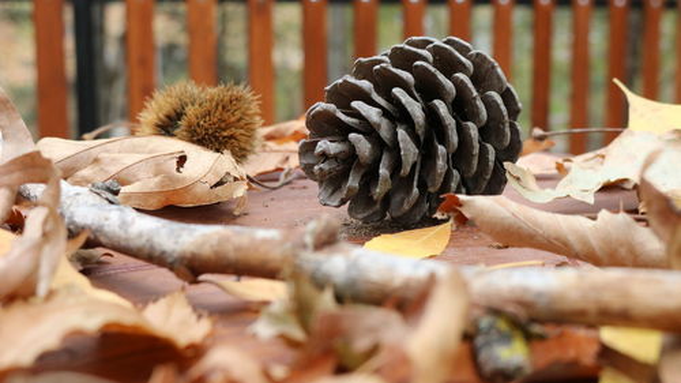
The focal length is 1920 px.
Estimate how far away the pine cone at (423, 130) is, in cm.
76.0
